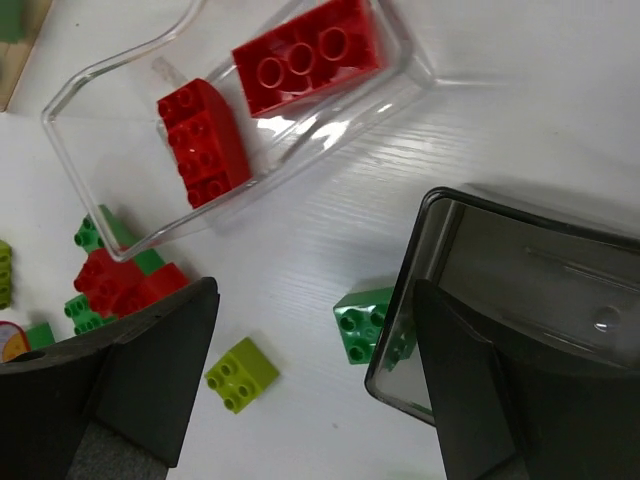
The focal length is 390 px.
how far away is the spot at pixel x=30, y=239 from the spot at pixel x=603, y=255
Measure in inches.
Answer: 15.4
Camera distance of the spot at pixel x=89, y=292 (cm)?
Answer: 24.1
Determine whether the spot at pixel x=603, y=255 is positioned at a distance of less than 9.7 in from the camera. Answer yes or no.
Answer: Yes.
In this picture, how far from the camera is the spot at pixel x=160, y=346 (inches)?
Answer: 4.0
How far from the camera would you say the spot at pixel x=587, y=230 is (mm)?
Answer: 156
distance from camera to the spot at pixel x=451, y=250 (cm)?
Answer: 18.2
